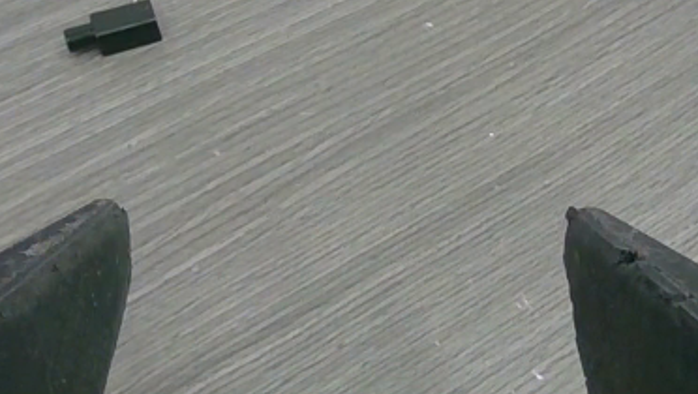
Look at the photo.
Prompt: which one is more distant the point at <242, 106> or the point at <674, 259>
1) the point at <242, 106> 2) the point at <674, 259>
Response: 1

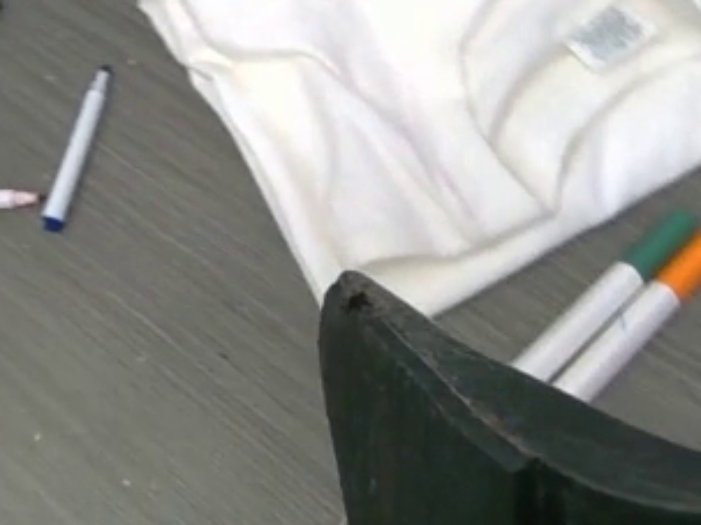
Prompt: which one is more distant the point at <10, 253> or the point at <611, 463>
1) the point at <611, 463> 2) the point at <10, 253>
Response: 2

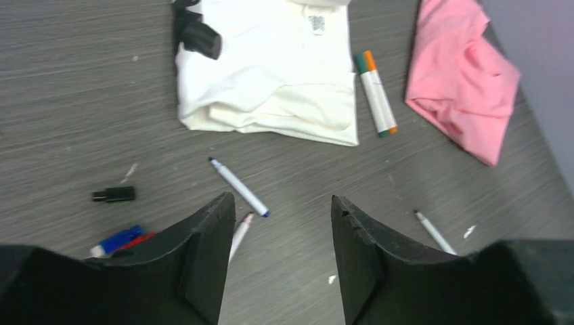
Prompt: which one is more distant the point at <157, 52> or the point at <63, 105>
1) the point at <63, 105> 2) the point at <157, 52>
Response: 2

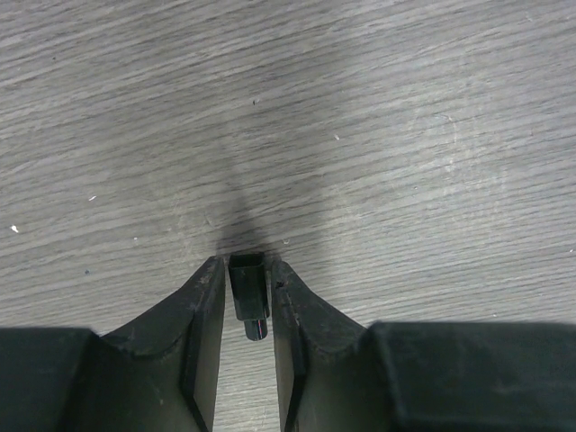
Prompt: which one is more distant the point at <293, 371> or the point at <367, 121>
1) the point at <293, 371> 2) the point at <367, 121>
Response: 2

